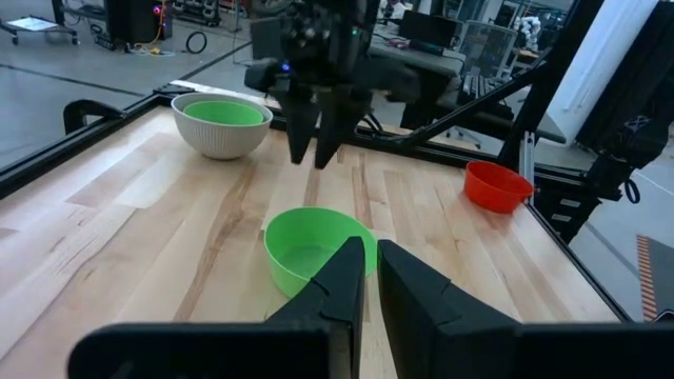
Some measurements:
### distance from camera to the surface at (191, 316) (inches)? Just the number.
11.6

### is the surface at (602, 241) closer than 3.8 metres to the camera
Yes

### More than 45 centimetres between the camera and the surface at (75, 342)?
No

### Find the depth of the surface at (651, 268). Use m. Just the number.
2.237

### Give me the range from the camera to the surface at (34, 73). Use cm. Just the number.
293.6

